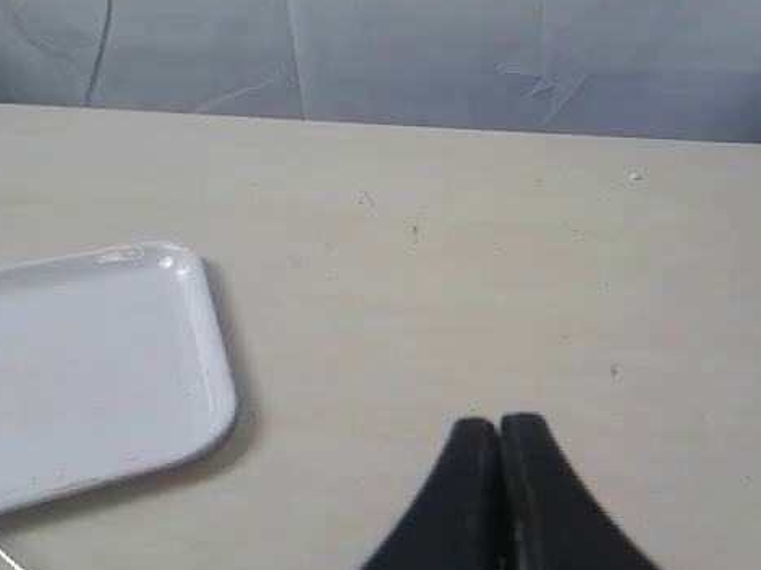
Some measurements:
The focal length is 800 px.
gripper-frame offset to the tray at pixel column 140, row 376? Left by 17.6cm, down by 12.2cm, forward by 26.0cm
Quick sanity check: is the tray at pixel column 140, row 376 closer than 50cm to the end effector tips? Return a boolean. True
